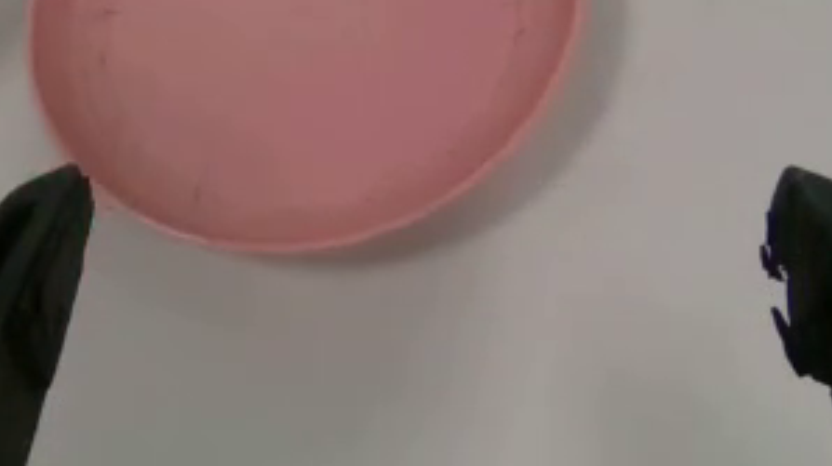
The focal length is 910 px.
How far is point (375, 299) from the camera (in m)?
0.250
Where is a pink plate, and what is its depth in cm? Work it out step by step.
Pixel: (305, 4)
Edge pixels: (32, 8), (582, 8)
Span in the image = 582 - 32 = 550 px
True span ~ 16.9 cm
Depth = focal length * true span / span in the image = 910 * 16.9 / 550 = 28.0 cm
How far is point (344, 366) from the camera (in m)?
0.245
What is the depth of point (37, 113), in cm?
29.1
